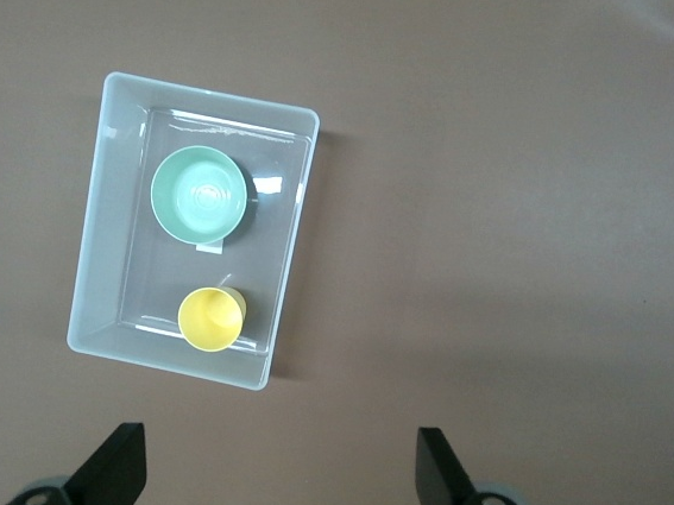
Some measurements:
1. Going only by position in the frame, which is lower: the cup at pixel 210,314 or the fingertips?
The fingertips.
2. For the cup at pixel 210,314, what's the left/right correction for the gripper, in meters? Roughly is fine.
Left: 0.12 m.
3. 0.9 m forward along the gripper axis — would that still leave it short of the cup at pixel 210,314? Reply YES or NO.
NO.
